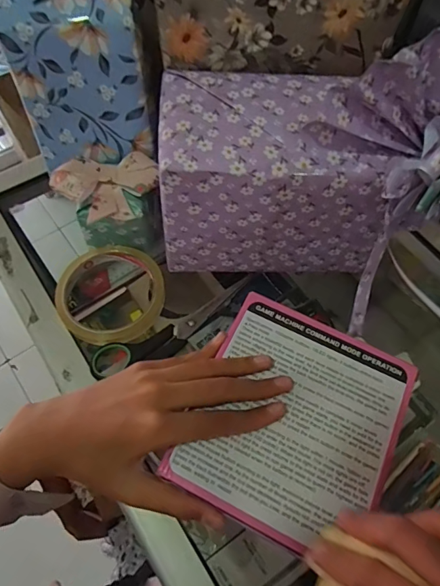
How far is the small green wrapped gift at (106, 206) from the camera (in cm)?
36.5
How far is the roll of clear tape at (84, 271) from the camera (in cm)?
37.1
